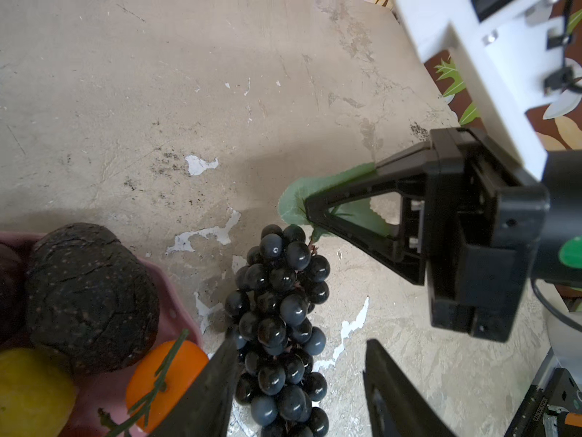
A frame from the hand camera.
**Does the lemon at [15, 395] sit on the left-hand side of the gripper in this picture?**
yep

